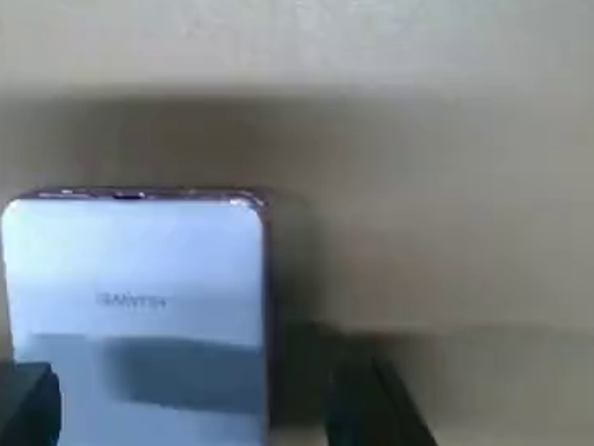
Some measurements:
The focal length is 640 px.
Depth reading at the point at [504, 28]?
~173 millimetres
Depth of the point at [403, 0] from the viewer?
~170 millimetres
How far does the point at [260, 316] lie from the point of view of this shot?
~172 millimetres
